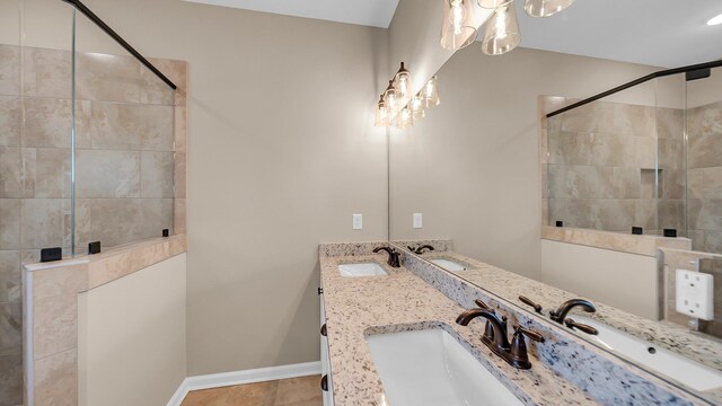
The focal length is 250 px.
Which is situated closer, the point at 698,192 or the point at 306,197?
the point at 698,192

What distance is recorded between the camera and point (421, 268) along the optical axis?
145cm

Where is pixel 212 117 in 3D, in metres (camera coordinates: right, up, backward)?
(-1.10, 0.63, -1.88)

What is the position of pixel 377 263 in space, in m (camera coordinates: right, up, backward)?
(0.12, -0.44, -1.83)

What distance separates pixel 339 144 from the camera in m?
2.05

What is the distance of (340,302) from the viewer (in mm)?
1111

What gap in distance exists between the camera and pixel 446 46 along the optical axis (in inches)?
43.2

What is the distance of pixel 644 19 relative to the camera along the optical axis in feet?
1.56

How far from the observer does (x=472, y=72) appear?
1023mm

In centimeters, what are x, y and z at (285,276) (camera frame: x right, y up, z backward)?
(-58, -58, -197)

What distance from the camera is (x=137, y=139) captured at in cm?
173

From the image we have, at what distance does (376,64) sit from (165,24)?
1.57 meters

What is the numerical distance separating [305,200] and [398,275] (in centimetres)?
95

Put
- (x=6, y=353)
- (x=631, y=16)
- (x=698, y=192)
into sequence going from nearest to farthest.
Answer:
(x=698, y=192) → (x=631, y=16) → (x=6, y=353)

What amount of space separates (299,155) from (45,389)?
5.48ft

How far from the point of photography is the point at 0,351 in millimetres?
1488

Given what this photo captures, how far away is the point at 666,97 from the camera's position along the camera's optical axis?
43 cm

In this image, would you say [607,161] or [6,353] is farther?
[6,353]

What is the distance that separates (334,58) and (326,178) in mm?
986

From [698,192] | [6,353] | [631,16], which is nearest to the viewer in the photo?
[698,192]

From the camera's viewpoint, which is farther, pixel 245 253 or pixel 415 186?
pixel 245 253

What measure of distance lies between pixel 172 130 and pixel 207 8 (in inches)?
37.2

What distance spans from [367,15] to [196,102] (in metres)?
1.46
